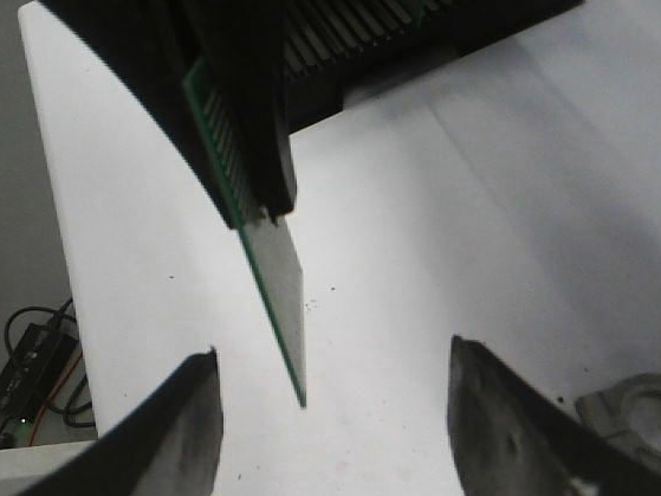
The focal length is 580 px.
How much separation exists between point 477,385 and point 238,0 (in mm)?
85

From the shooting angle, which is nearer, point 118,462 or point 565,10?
point 118,462

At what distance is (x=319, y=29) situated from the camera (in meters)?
0.37

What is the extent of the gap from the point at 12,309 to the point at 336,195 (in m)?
1.15

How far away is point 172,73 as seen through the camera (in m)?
0.12

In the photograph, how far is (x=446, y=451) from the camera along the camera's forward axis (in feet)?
0.88

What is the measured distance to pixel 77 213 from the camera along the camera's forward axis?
37.5 cm

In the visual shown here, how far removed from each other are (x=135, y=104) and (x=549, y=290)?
303mm

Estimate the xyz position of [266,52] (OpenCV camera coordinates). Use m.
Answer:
(-0.013, -0.041, 0.121)

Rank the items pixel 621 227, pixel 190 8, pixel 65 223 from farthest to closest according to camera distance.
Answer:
pixel 65 223
pixel 621 227
pixel 190 8

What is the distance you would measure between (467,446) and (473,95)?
0.982 feet

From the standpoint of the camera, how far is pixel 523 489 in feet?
0.26

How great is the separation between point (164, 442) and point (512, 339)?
233 mm

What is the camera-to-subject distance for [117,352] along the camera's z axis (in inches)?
12.63

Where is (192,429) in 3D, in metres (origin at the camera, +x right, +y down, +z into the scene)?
(-0.022, 0.029, 0.095)

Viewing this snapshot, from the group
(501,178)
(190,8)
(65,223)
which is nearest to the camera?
(190,8)

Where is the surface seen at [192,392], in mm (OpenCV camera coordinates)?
(-23, 23, 96)

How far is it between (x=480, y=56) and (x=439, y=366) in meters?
0.21

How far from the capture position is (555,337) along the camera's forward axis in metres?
0.28

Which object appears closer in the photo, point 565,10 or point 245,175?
point 245,175

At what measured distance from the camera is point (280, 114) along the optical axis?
0.430 ft

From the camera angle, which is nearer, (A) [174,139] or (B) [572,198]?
(A) [174,139]

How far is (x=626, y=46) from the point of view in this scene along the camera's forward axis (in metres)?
0.36
